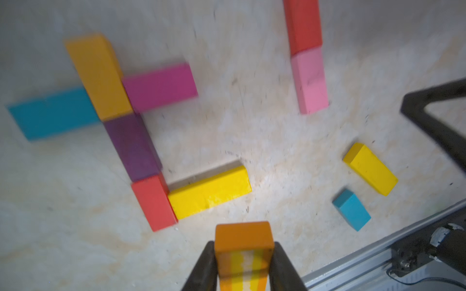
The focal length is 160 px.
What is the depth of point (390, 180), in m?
0.229
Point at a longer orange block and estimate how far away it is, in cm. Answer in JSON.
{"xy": [98, 75], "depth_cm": 13.6}
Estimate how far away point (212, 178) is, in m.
0.180
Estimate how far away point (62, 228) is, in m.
0.171
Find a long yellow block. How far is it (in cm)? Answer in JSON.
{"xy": [209, 193], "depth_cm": 18.1}
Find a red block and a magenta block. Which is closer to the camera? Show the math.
Red block: at (153, 202), depth ≈ 17.1 cm
Magenta block: at (160, 86), depth ≈ 14.7 cm
Depths: 14.7 < 17.1
Answer: magenta block
